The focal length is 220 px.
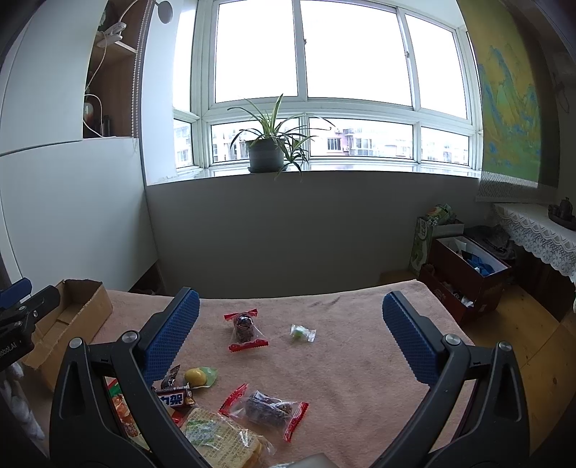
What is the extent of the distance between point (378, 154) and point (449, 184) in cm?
80.8

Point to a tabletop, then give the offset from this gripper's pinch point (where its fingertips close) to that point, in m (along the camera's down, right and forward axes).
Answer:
[360, 360], offset (0.145, 0.096, 0.122)

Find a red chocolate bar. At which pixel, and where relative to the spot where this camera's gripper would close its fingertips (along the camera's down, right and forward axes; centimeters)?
[174,397], offset (16.0, -13.3, 4.3)

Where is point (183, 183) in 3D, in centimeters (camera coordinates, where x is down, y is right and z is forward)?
(-16.5, -39.9, 75.9)

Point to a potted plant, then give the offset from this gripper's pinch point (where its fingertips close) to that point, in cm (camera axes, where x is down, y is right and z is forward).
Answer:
(266, 144), offset (-32.3, -7.9, 59.8)

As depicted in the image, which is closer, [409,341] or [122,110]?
[409,341]

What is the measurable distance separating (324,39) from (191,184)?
145.5 centimetres

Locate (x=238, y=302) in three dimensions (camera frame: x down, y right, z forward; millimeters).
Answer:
(141, -94, 388)

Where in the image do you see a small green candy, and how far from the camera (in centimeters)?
[300,332], 30.5 centimeters

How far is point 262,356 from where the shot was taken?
271mm

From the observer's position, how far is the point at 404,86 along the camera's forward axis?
4.327 ft

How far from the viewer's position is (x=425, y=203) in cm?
80.7

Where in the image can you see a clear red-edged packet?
[266,410]

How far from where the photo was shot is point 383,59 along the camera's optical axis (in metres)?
1.247

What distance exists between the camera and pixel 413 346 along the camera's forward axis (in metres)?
0.071

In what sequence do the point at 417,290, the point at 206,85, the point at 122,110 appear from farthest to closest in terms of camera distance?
the point at 206,85 > the point at 122,110 > the point at 417,290

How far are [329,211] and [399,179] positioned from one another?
1.016 feet

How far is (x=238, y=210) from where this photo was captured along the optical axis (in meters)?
0.796

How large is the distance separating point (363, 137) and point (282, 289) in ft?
3.979

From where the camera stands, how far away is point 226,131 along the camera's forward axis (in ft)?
4.708

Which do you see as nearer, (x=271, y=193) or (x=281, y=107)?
(x=271, y=193)

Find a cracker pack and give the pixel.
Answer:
(219, 437)

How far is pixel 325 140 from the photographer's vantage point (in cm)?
146.4
